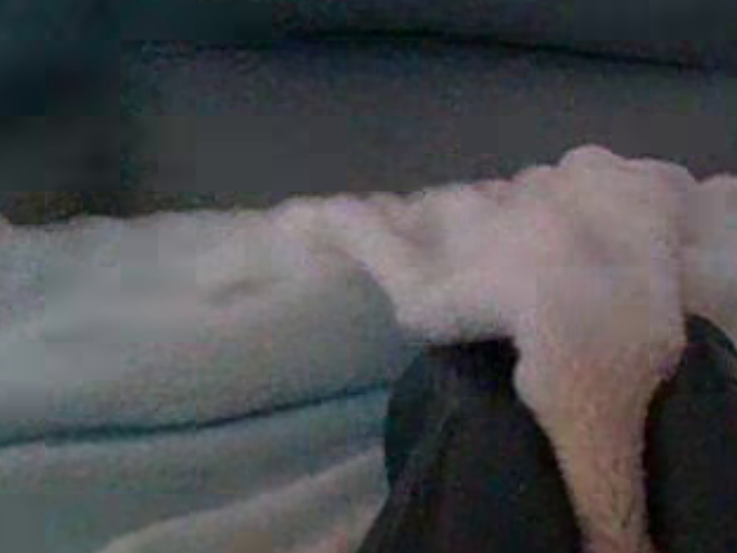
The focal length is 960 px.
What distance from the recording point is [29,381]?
0.107 metres

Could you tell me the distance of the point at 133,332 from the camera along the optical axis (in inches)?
4.37

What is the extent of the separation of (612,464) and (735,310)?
5.9 centimetres

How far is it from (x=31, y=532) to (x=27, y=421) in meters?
0.012

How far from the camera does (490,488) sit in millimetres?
61

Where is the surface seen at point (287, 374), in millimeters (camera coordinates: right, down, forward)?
(-9, 11, 107)

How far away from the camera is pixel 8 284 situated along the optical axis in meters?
0.147

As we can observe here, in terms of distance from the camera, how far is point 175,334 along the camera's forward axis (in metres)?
0.109

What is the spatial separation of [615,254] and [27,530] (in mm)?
65

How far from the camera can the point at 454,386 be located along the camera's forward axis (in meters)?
0.072

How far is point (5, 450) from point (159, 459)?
0.016 m

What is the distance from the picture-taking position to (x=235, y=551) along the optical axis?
0.307 feet

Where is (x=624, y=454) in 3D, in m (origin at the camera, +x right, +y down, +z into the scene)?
(0.018, 0.013, 0.065)

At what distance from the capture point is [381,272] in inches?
4.19

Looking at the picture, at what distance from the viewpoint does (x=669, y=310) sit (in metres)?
0.078

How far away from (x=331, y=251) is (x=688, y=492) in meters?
0.064

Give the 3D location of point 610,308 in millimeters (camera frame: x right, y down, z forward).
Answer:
(20, 3, 75)
